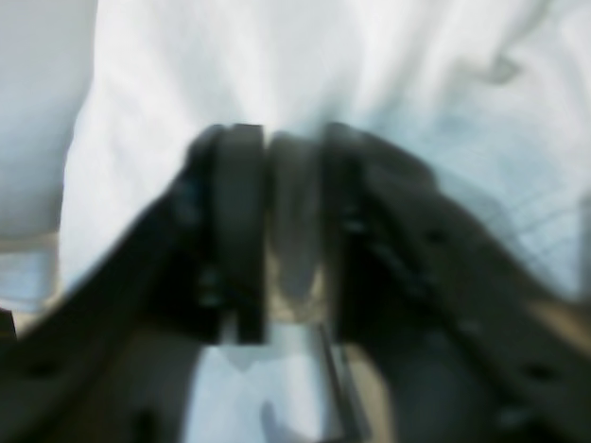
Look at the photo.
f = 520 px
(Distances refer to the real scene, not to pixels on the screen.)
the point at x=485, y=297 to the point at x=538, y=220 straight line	31 mm
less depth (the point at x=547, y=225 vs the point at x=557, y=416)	The point at x=557, y=416
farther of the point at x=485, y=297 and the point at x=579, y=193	The point at x=579, y=193
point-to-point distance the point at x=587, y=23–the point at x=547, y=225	36 mm
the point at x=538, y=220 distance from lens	89 mm
